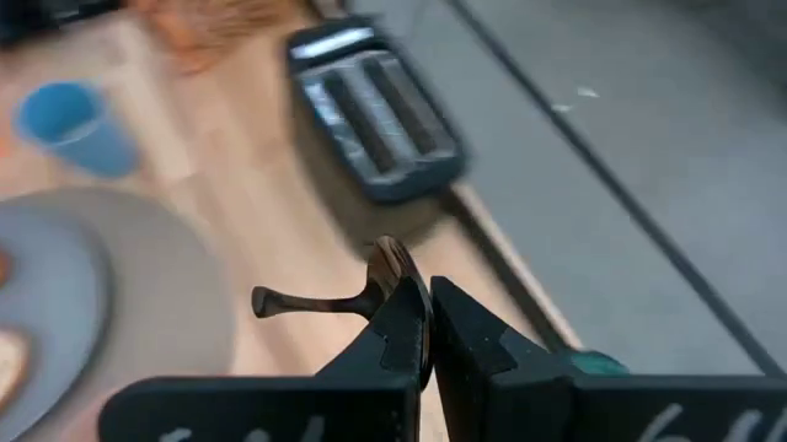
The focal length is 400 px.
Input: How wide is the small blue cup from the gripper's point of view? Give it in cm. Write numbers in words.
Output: eight centimetres
